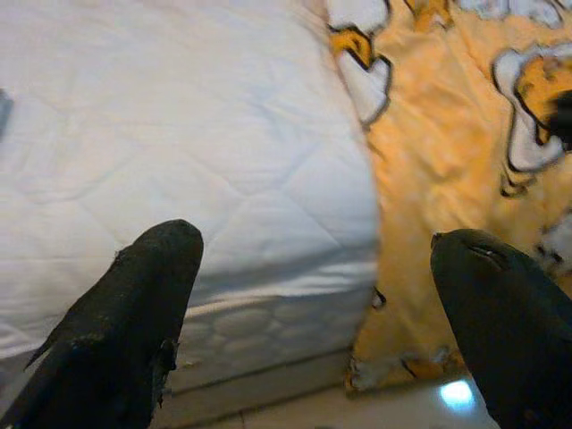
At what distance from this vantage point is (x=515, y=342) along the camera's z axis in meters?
0.067

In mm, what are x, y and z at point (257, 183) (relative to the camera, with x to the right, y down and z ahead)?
(-31, -33, 361)

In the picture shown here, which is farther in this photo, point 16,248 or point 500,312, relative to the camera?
point 16,248

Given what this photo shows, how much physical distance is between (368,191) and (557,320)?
1.024 ft

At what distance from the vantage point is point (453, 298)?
0.088 m

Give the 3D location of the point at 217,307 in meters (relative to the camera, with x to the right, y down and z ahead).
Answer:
(-0.072, 0.092, 0.370)

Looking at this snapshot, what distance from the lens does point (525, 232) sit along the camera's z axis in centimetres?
39.4

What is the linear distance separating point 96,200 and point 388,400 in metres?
0.732

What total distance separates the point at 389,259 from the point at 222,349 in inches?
8.88

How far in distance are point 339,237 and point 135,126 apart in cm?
24.9

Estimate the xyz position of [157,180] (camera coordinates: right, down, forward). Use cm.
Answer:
(-12.8, -3.5, 35.5)

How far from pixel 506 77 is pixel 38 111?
1.753 feet

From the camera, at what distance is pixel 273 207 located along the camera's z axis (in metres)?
0.354

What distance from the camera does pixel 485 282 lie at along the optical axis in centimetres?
7.7

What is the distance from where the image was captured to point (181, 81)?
442 mm

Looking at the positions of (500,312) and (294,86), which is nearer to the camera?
(500,312)

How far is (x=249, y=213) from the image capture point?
0.350 m

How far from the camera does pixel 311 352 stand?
0.529m

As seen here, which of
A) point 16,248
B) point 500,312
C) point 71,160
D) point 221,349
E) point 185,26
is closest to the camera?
point 500,312

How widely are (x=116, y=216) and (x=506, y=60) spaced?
18.65 inches

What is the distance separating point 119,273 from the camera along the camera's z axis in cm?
7.0

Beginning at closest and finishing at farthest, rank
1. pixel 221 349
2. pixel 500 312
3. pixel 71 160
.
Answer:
1. pixel 500 312
2. pixel 71 160
3. pixel 221 349
